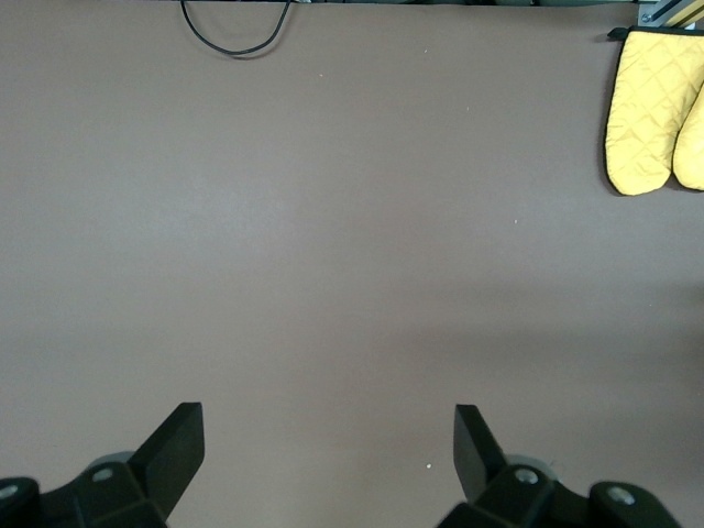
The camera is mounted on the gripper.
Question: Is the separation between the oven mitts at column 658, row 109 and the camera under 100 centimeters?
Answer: yes

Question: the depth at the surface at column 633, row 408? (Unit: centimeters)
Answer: around 64.5 centimeters

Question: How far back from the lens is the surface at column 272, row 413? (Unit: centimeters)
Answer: around 64.5 centimeters

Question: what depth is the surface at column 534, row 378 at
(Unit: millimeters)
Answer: around 642 millimeters

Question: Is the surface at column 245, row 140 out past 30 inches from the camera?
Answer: no

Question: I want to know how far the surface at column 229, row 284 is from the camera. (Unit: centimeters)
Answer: around 63.5 centimeters

